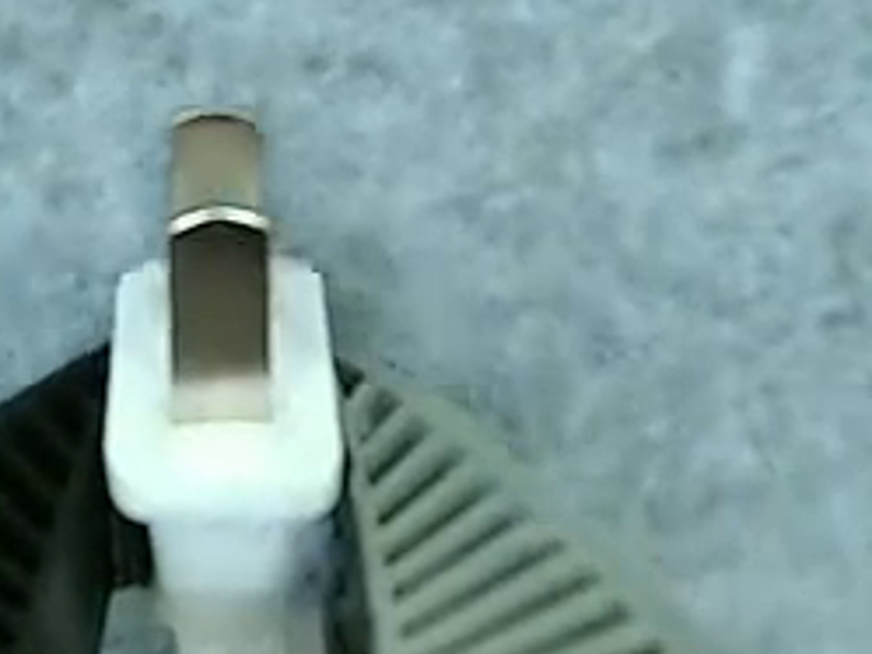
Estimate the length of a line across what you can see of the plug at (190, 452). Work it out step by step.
Real span ≈ 1.7 cm
Opposite edges: (106, 452), (341, 452)
Apparent span = 341 − 106 = 235 px
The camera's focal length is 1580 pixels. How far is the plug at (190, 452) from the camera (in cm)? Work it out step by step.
Distance from the camera = focal length × real span ÷ apparent span = 1580 × 1.7 ÷ 235 = 11.4 cm
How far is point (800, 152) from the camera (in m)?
0.145
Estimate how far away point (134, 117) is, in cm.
14.4
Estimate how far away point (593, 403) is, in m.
0.156
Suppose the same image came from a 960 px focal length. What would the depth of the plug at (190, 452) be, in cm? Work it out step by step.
Distance from the camera = focal length × real span ÷ apparent span = 960 × 1.7 ÷ 235 = 6.9 cm
